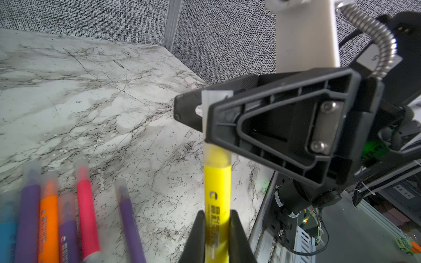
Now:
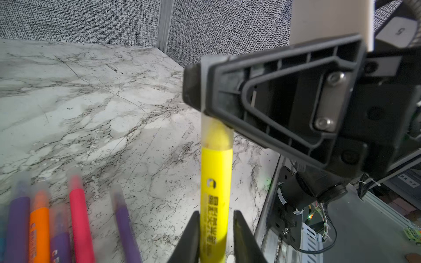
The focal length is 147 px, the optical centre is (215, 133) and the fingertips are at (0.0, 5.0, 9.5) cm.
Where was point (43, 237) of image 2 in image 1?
[53, 224]
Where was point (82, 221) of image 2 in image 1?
[88, 211]
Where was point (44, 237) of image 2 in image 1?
[53, 224]
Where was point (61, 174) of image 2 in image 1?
[69, 165]
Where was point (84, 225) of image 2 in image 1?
[90, 215]
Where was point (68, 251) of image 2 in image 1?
[75, 238]
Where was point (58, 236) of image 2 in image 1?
[66, 224]
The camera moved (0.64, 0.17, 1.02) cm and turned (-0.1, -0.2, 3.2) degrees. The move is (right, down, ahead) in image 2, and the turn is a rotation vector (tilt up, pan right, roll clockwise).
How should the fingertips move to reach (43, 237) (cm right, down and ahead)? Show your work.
Match in image 1: (53, 224)
Lens distortion: small, but non-square pixels can throw off triangulation
Depth by eye ≈ 16.3 cm
Right of the camera ≈ -19.1 cm
Down from the camera ≈ 10.7 cm
From the fingertips = (right, down, depth) - fingertips = (-19.1, 10.7, 16.3) - (0.0, 5.0, 9.5) = (-19.1, 5.7, 6.8) cm
Is that point where the fingertips would close? no
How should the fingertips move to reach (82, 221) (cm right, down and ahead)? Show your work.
Match in image 1: (88, 211)
Lens distortion: small
With the camera's turn undone = (88, 211) rotated by (0.1, 0.2, -3.2) degrees = (94, 217)
Disparity in x = 94 - 82 = 12 px
Pixels from centre = 94 - 215 = -121 px
Depth = (focal length · move right - pixels from centre · move ahead) / disparity = (147 · 0.64 - (-121) · 1.02) / 12 = (94.08 - (-123.42)) / 12 = 217.5 / 12 = 18.1 cm
Right of the camera ≈ -16.5 cm
Down from the camera ≈ 10.1 cm
From the fingertips = (right, down, depth) - fingertips = (-16.5, 10.1, 18.1) - (0.0, 5.0, 9.5) = (-16.5, 5.1, 8.6) cm
Is that point where the fingertips would close? no
